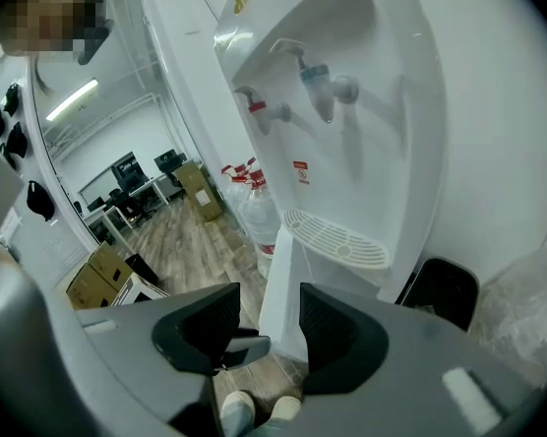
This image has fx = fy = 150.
how far away is the spot at (222, 231) from the camera in this shot
Measure in feet. A rough figure will do. Answer in a sentence. -> From the viewpoint of this photo, the spot at (222, 231) is 4 feet away.
camera to the spot at (198, 178) distance pls
Measure in feet. A rough figure will do. Answer in a sentence. -> The spot at (198, 178) lies at roughly 5 feet from the camera.
Depth-wise, which is further back, the spot at (259, 205) or the spot at (172, 251)? Answer in a sentence. -> Of the spot at (259, 205) and the spot at (172, 251), the one with the larger depth is the spot at (172, 251).
Answer this for the image: the spot at (168, 314) closer to the camera than the spot at (215, 228)? -> Yes
depth from camera for the spot at (181, 246)
Measure in feet. A rough figure will do. Answer in a sentence. -> Relative to the camera, the spot at (181, 246) sits at a depth of 5 feet.
Q: distance between the spot at (168, 314) and the spot at (198, 178) in feet? A rough figure will do. Answer in a sentence. -> The direct distance between the spot at (168, 314) and the spot at (198, 178) works out to 5 feet.
